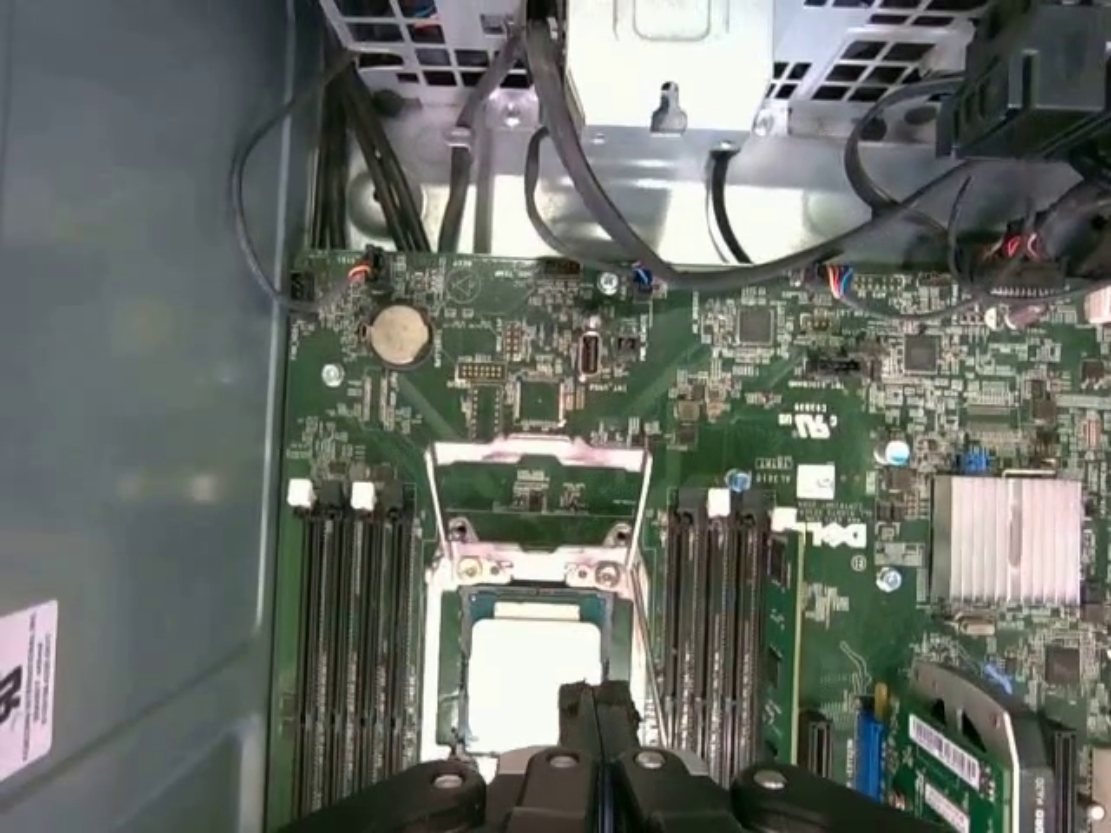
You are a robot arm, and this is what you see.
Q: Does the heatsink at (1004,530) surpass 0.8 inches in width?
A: Yep
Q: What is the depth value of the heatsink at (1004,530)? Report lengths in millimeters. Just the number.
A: 226
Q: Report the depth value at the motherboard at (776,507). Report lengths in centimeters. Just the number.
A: 22.0
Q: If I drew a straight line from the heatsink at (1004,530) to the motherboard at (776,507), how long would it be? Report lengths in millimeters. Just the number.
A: 79
